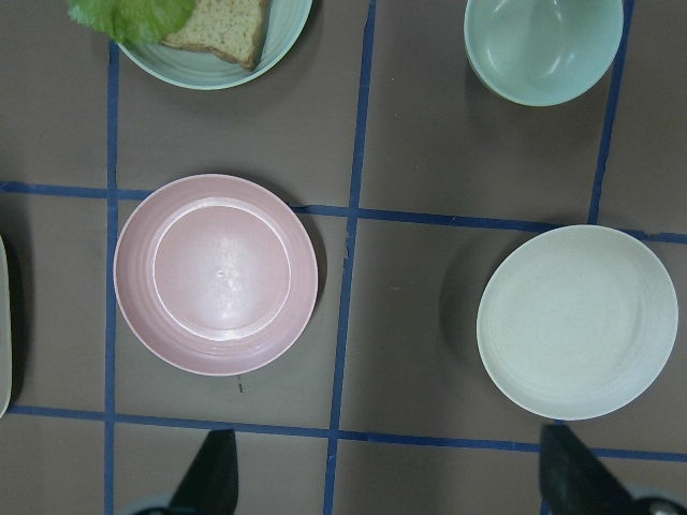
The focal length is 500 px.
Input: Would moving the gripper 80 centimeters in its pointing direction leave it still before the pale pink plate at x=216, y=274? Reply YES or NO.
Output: NO.
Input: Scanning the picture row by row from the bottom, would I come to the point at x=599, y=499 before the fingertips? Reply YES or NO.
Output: YES.
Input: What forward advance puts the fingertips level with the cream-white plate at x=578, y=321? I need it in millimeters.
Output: 352 millimeters.
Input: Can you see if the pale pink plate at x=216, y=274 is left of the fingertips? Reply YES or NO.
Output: YES.
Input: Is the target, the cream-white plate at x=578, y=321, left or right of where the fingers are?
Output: Right.
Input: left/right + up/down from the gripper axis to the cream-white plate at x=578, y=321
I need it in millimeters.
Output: Right 224 millimeters; down 46 millimeters.
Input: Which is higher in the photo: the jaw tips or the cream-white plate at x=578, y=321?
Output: The cream-white plate at x=578, y=321.
